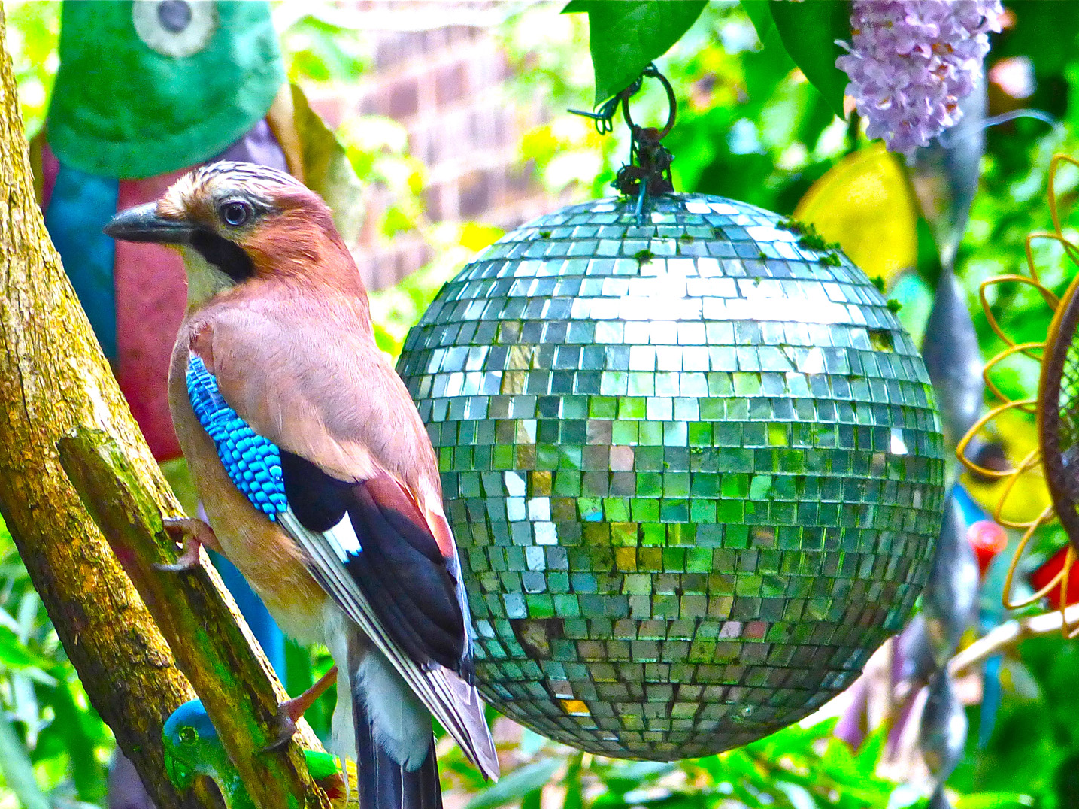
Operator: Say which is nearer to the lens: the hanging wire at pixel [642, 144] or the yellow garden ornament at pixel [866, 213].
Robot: the hanging wire
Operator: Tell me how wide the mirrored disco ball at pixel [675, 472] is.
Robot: 19.5 cm
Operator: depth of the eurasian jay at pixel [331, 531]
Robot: 86.2 cm
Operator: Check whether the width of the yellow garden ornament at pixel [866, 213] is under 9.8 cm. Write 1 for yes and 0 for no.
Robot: 1
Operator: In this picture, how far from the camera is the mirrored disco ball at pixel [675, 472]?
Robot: 88.6 cm
